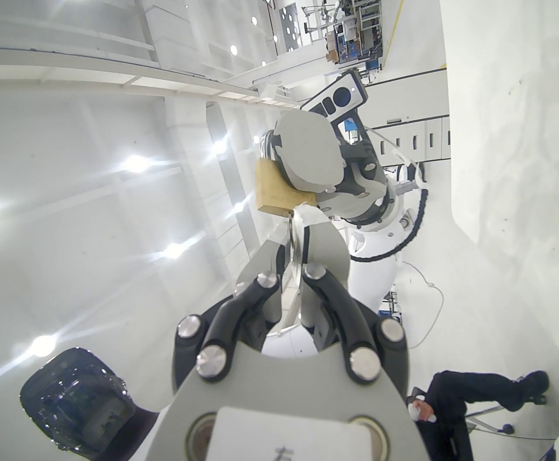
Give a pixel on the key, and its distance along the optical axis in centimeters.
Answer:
[292,238], 11.7 centimeters

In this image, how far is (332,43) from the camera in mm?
4202

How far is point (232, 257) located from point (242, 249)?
30.9 centimetres

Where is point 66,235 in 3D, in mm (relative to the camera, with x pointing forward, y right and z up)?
(2440, -2825, -196)

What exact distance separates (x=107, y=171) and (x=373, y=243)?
147.44 inches

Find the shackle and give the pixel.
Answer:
[264, 146]

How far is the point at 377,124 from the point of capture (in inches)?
61.09

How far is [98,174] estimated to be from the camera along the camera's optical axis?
271.3cm

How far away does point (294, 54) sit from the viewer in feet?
14.35

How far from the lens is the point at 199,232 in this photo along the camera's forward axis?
4.02m

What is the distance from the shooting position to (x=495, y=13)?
8.23 inches

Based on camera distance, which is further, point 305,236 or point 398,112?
point 398,112

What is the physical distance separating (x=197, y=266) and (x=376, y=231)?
422.4 centimetres

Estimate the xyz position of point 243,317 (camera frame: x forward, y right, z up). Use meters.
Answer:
(0.072, -0.015, -0.034)

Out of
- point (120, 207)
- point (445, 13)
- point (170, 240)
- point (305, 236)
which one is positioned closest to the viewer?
point (305, 236)

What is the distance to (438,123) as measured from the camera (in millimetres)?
1403

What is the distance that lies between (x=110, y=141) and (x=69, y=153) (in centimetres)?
53.8

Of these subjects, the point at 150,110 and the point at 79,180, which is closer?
the point at 79,180

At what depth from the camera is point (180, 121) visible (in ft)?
11.45
